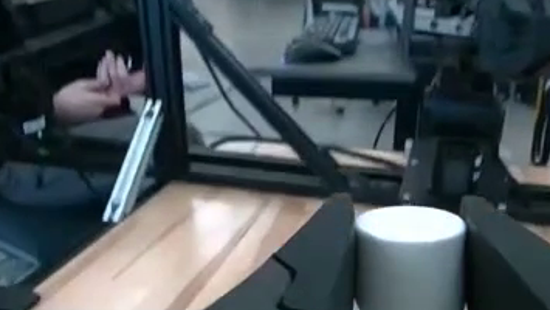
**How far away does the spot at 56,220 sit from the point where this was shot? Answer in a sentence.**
In camera coordinates, the spot at 56,220 has a depth of 124.5 cm.

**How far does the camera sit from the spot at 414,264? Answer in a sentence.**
The camera sees the spot at 414,264 at a depth of 8.6 cm.

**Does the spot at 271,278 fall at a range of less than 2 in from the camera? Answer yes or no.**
no

